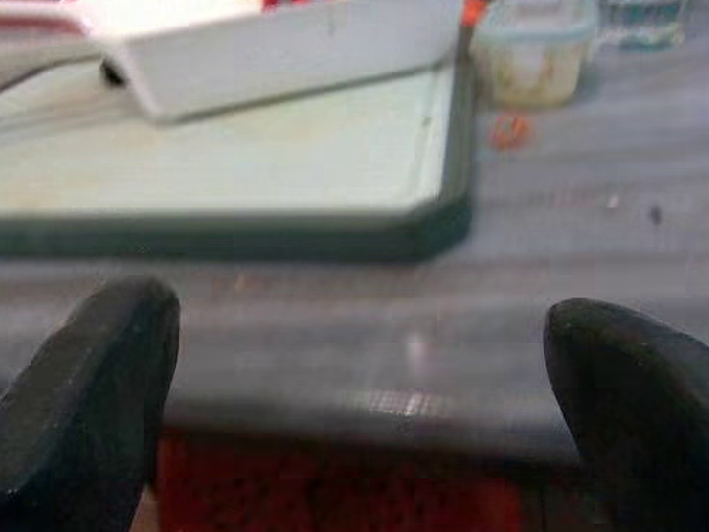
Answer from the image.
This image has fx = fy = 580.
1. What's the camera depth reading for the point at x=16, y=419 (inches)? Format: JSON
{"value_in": 2.4}
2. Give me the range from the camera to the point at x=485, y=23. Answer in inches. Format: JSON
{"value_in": 13.9}
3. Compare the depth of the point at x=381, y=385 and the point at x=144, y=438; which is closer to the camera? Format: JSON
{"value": "point at x=144, y=438"}
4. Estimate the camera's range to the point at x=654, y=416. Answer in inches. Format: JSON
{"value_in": 2.9}
